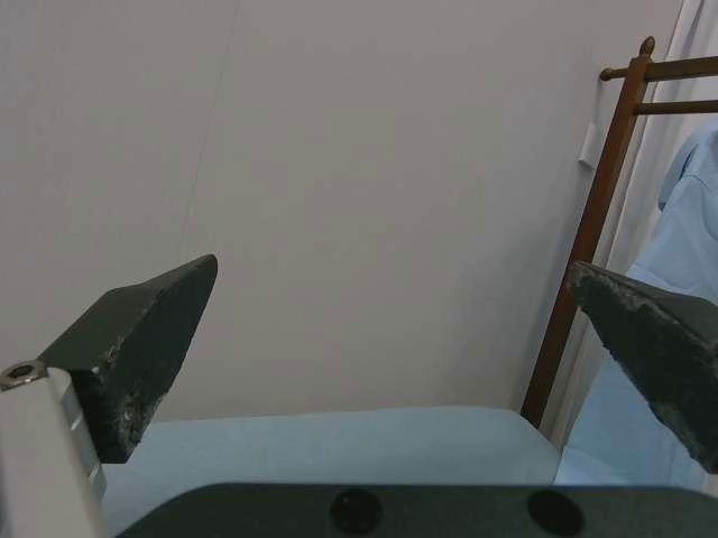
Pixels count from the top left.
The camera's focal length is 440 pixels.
From where the picture was taken, the surface at <636, 359> is about 9.8 cm away.
